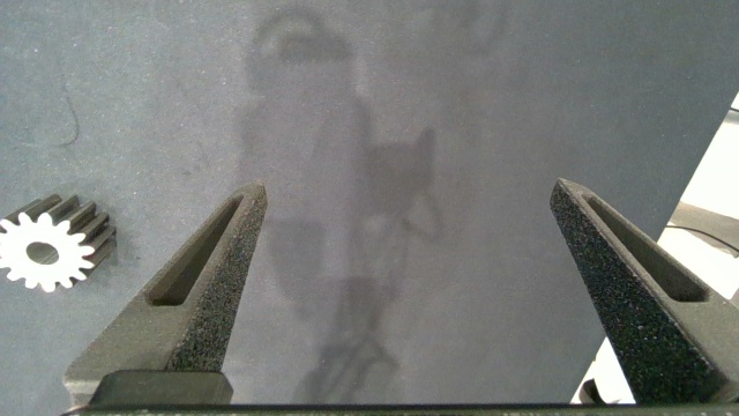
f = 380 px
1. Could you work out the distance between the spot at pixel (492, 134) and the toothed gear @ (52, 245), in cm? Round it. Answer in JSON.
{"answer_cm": 29}
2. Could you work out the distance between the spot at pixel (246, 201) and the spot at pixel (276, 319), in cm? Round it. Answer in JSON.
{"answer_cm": 21}
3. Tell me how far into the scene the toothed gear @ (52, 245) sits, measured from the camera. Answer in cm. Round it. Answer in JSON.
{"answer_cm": 22}
